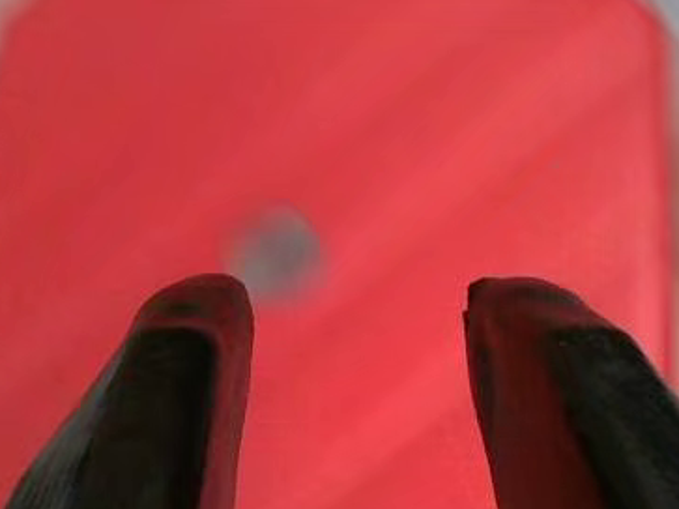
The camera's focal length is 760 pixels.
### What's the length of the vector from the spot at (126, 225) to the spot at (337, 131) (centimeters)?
approx. 7.8 centimeters

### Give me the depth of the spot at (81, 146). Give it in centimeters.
approx. 26.3 centimeters

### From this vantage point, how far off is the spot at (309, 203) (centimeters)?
approx. 24.6 centimeters

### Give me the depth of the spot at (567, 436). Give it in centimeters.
approx. 6.7 centimeters

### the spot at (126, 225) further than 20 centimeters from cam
yes

